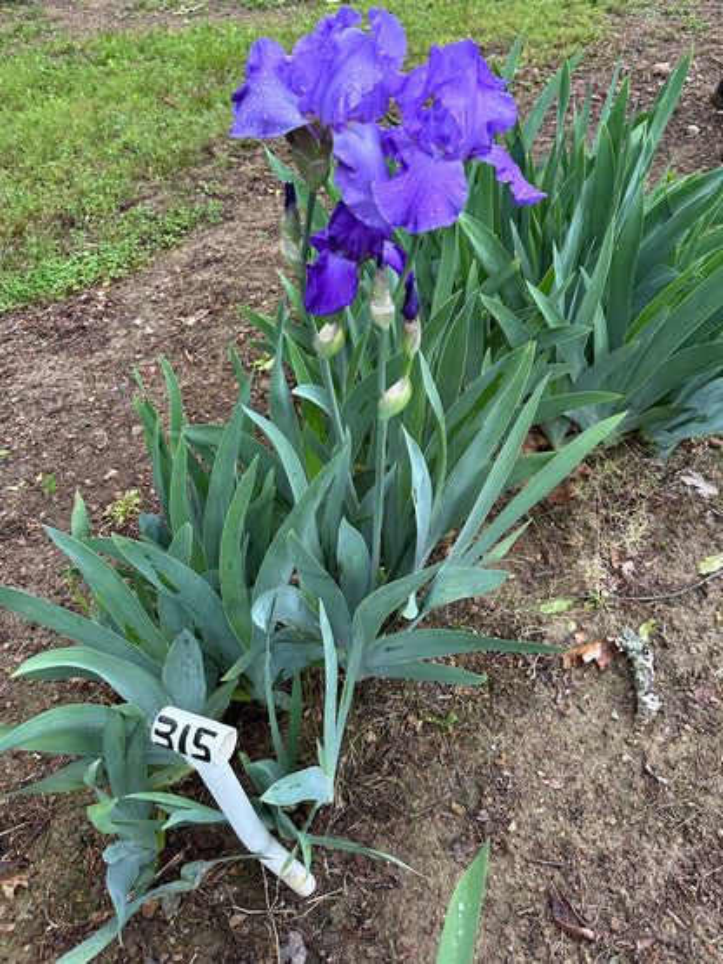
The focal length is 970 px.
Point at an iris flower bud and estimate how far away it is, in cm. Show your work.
Position in the image: (291, 233)
Opposite edges: (287, 184), (299, 280)
Apparent size = sqrt((299 - 287)^2 + (280 - 184)^2) = 97 px
True size: about 8.5 cm
Distance from the camera = focal length * true size / apparent size = 970 * 8.5 / 97 = 85.0 cm
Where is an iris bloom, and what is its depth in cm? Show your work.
Position in the image: (435, 143)
Opposite edges: (369, 219), (494, 75)
Apparent size = sqrt((494 - 369)^2 + (219 - 75)^2) = 191 px
True size: about 14.5 cm
Distance from the camera = focal length * true size / apparent size = 970 * 14.5 / 191 = 73.6 cm
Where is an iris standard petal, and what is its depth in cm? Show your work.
Position in the image: (339, 73)
Opposite edges: (331, 16), (344, 122)
Apparent size = sqrt((344 - 331)^2 + (122 - 16)^2) = 107 px
True size: about 8.0 cm
Distance from the camera = focal length * true size / apparent size = 970 * 8.0 / 107 = 72.5 cm
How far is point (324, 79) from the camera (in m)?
0.721
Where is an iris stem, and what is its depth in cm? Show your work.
Position in the image: (313, 323)
Opposite edges: (310, 191), (339, 447)
Apparent size = sqrt((339 - 310)^2 + (447 - 191)^2) = 258 px
True size: about 25.1 cm
Distance from the camera = focal length * true size / apparent size = 970 * 25.1 / 258 = 94.4 cm
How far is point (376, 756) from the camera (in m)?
1.145
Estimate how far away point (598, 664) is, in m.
1.257
